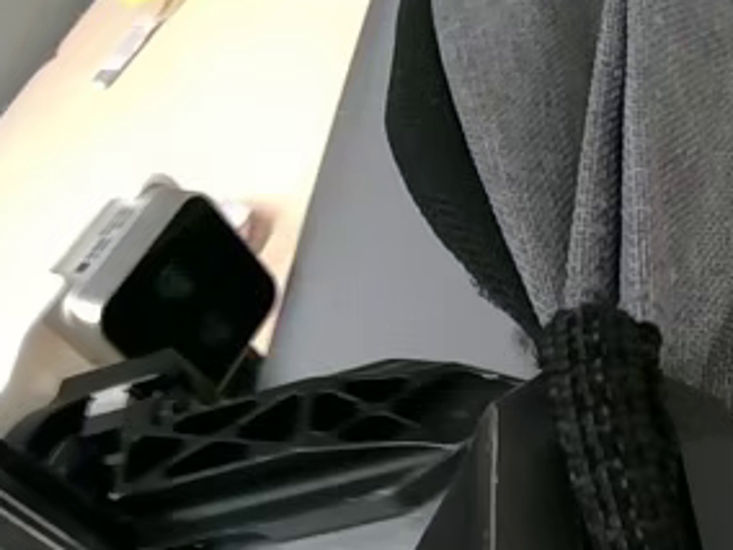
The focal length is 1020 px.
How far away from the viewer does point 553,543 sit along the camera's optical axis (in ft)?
0.215

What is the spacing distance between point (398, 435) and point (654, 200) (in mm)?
74

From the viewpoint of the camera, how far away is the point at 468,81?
121 millimetres

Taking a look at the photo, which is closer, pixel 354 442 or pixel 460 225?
pixel 460 225

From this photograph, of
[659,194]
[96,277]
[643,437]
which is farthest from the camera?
[96,277]

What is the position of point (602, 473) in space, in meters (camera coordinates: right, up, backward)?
(0.016, -0.014, -0.069)

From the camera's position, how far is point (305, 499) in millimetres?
165

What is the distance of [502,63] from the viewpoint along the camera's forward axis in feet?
0.396

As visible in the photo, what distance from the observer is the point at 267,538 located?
0.183m

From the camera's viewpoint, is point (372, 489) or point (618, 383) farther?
point (372, 489)

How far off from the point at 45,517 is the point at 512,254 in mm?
99

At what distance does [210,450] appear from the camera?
173 millimetres

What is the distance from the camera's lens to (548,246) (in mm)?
103

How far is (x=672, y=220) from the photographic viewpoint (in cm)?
9.9

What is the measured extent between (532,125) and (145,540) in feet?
0.342

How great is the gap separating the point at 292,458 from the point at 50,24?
2.275 ft

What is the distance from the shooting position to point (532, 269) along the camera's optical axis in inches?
4.04

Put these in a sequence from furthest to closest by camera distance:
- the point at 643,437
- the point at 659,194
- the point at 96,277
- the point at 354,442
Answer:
the point at 96,277 → the point at 354,442 → the point at 659,194 → the point at 643,437

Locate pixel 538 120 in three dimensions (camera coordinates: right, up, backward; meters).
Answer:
(0.019, 0.017, -0.113)

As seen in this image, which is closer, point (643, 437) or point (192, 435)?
point (643, 437)

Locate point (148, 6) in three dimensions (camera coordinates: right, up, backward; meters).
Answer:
(-0.141, 0.174, -0.689)

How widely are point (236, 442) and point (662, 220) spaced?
0.095m
